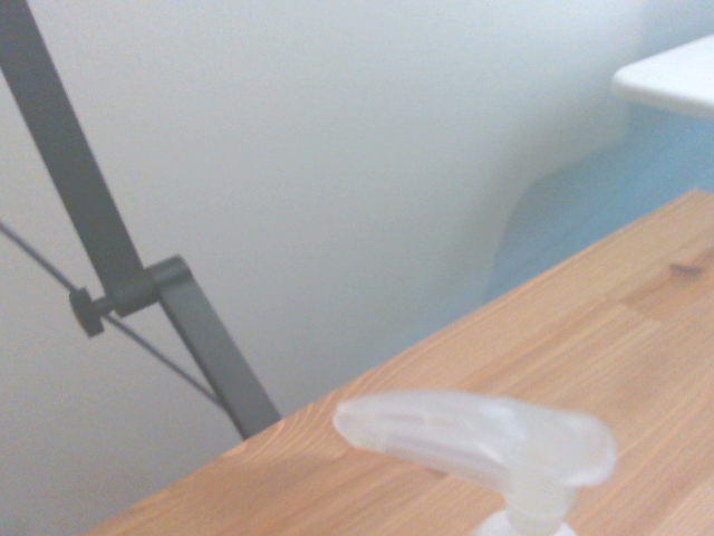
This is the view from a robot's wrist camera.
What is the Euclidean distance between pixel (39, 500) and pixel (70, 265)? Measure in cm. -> 28.0 centimetres
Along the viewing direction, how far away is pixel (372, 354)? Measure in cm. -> 87.1 centimetres
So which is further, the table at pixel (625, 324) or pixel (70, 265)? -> pixel (70, 265)
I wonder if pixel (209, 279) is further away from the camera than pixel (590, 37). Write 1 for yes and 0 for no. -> 0
